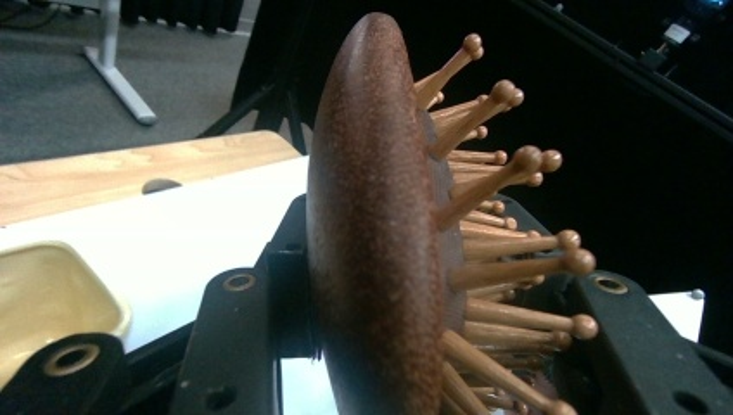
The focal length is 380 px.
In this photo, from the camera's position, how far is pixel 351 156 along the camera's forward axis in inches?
2.58

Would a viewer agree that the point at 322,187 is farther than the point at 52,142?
No

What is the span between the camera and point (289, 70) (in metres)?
1.409

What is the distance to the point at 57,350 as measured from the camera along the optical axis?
5.9 centimetres

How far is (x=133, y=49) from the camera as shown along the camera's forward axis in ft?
5.657

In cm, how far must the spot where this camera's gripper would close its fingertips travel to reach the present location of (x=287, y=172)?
45.5

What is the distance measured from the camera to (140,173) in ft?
1.452

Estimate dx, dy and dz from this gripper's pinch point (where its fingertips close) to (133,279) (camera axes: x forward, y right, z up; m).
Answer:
(0.213, -0.214, -0.055)

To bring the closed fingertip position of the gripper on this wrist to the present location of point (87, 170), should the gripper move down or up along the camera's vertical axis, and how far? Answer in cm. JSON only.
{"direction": "up", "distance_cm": 4.9}

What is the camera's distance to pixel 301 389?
326mm

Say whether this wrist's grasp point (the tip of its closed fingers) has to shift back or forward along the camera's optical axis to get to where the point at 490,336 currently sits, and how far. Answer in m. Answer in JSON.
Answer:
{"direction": "back", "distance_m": 0.041}

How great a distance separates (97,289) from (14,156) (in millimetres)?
1219

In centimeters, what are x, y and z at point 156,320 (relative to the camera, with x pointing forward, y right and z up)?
(31.1, -17.5, -9.4)

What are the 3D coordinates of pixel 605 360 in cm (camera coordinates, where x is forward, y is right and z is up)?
(6.1, 3.9, -2.5)

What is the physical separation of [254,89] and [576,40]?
3.641ft

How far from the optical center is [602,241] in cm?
102.1

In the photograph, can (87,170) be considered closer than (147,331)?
No

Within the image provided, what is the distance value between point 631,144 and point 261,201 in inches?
36.31

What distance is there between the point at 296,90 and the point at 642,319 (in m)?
1.550

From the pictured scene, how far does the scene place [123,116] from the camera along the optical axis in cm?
137.5

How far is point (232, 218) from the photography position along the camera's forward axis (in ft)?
1.415

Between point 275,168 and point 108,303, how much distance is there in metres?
0.348

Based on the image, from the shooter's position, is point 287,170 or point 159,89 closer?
point 287,170

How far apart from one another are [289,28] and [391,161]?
1.444m

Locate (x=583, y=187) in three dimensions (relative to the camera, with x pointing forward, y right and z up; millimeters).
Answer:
(1011, 587, 55)

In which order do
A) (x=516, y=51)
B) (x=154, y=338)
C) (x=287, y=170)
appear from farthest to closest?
(x=516, y=51), (x=287, y=170), (x=154, y=338)

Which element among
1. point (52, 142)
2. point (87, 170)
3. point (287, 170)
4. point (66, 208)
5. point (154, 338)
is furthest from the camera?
point (52, 142)
